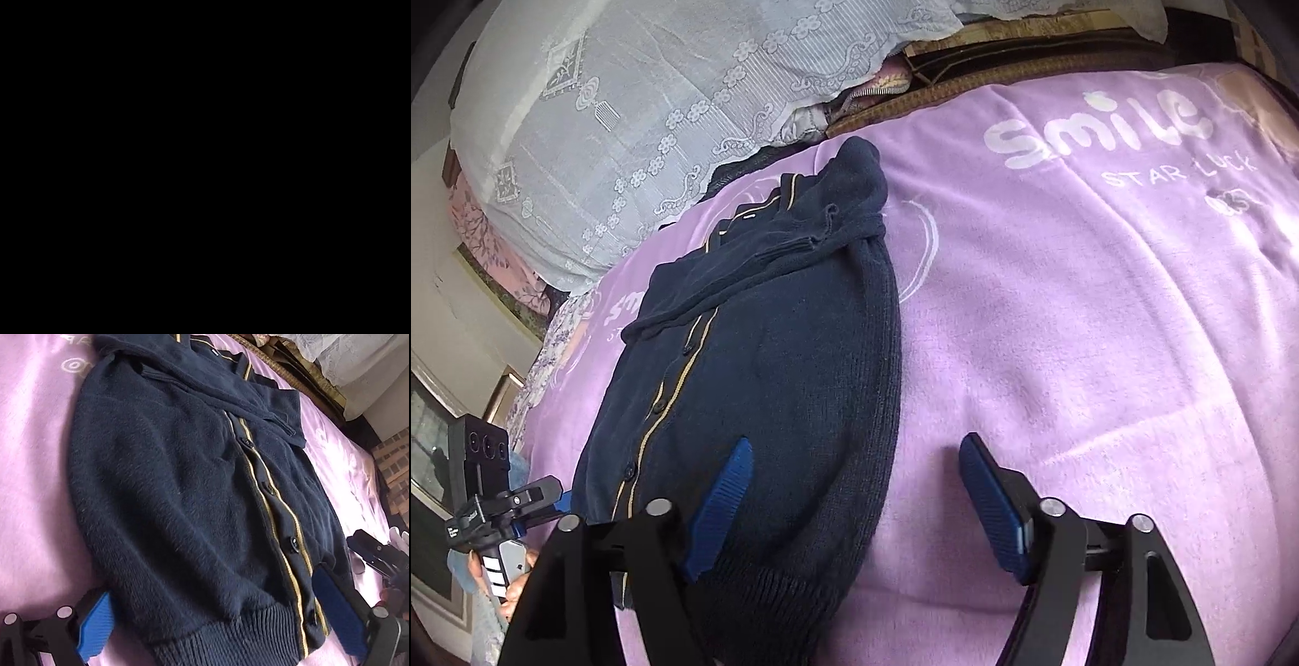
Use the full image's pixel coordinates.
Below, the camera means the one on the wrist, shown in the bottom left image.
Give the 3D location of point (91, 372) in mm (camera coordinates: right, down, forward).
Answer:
(-91, -99, 136)

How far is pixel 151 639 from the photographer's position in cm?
8.5

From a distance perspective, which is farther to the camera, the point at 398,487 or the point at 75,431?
the point at 398,487

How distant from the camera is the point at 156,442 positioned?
0.473ft

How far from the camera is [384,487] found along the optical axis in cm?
66.3

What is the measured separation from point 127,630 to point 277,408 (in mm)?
384

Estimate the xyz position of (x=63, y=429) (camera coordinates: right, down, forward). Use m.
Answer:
(-0.085, -0.042, 0.108)

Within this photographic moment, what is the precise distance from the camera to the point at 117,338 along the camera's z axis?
159 mm

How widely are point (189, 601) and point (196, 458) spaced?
10.0cm

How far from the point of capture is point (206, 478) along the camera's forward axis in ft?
0.52

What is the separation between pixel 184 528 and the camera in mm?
119

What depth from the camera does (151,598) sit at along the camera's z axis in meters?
0.09

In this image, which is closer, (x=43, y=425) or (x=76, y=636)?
(x=76, y=636)

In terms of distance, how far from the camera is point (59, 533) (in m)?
0.09

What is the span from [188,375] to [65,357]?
126 mm

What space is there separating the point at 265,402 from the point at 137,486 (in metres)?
0.31

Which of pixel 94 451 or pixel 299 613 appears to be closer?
pixel 94 451
